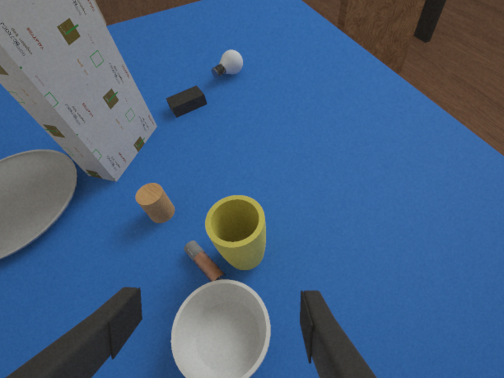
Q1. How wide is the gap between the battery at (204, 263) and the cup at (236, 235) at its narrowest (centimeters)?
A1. around 1.0 cm

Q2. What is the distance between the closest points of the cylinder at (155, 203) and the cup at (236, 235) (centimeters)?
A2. around 7.4 cm

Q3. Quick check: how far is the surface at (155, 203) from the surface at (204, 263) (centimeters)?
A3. around 8.1 cm

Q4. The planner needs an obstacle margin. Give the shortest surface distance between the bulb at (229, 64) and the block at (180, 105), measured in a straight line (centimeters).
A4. around 3.7 cm

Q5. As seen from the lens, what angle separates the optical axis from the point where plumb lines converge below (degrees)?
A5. around 37 deg

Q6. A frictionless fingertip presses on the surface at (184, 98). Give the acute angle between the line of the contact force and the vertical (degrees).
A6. around 2 deg

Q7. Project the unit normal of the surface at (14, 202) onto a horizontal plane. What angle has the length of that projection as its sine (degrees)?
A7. around 0 deg

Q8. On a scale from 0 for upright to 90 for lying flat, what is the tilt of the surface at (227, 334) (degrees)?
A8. around 90 deg

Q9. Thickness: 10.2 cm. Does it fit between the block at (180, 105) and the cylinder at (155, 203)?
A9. yes

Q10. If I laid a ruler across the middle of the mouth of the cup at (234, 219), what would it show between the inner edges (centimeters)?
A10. around 4.0 cm

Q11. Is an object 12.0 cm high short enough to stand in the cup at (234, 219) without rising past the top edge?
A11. no

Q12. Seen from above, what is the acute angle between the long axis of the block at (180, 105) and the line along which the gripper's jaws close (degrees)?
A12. around 32 deg

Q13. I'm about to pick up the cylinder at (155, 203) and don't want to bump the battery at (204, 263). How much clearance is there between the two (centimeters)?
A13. around 4.8 cm

